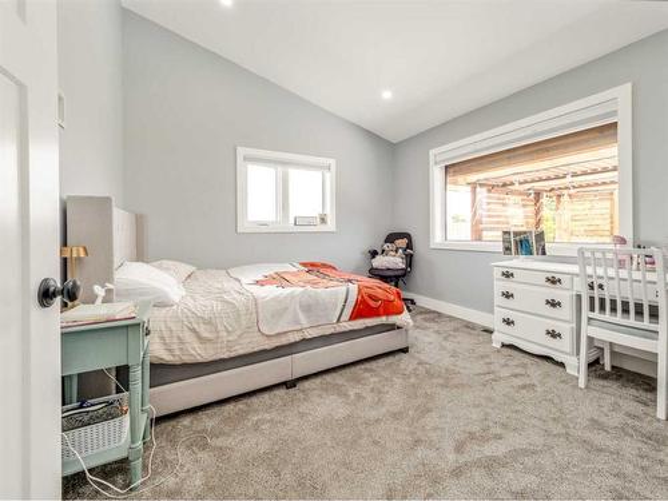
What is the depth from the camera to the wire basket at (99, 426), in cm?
120.8
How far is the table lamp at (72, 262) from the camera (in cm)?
149.5
